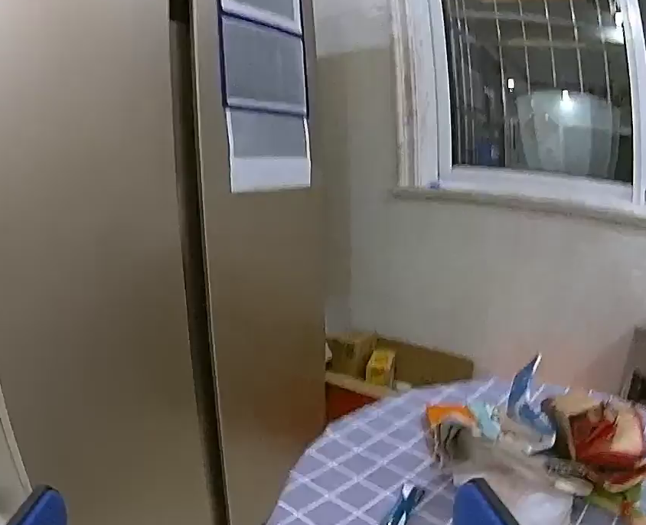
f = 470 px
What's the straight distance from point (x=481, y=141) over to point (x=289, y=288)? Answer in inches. Roughly 34.1 inches
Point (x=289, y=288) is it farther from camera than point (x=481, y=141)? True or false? False
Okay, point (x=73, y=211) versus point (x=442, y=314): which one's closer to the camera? Point (x=73, y=211)
